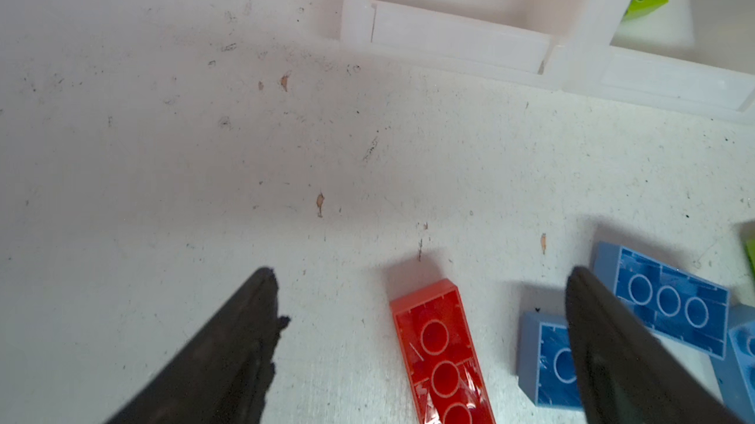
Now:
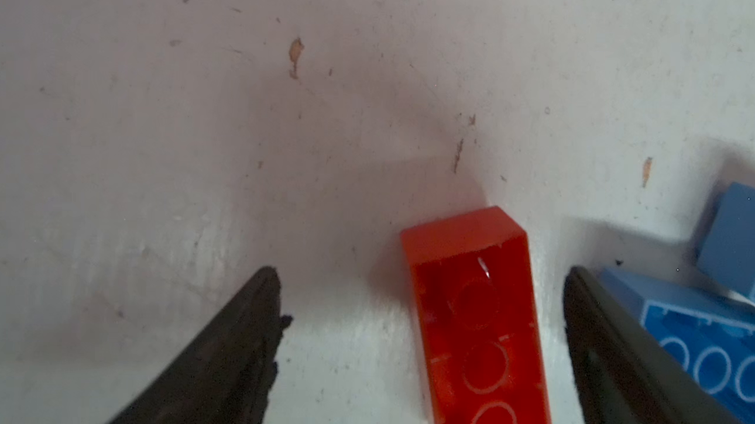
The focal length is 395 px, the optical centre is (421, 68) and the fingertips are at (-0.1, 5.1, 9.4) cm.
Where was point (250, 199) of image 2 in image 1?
[299, 294]
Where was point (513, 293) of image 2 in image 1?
[456, 327]
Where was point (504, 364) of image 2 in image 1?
[457, 377]
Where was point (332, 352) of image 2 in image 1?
[356, 395]
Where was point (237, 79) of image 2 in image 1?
[289, 222]
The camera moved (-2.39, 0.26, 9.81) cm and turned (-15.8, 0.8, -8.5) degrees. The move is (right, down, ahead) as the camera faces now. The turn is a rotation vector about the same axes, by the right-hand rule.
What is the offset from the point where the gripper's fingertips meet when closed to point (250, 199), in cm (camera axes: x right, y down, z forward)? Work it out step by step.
Match in image 1: (299, 294)
Lens distortion: small, but non-square pixels can throw off triangulation
Depth ≈ 11.1 cm
Right of the camera ≈ -4.8 cm
Down from the camera ≈ 3.4 cm
From the fingertips = (right, down, depth) − fingertips = (-4.8, 3.4, 11.1) − (-0.1, 5.1, 9.4) = (-4.7, -1.7, 1.7) cm
Between the fingers? no
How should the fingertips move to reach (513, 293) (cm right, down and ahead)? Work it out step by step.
Match in image 1: (456, 327)
Lens distortion: small, but non-square pixels can throw off triangulation
Depth ≈ 10.5 cm
Right of the camera ≈ 2.4 cm
Down from the camera ≈ 5.6 cm
From the fingertips = (right, down, depth) − fingertips = (2.4, 5.6, 10.5) − (-0.1, 5.1, 9.4) = (2.5, 0.5, 1.1) cm
Between the fingers? maybe
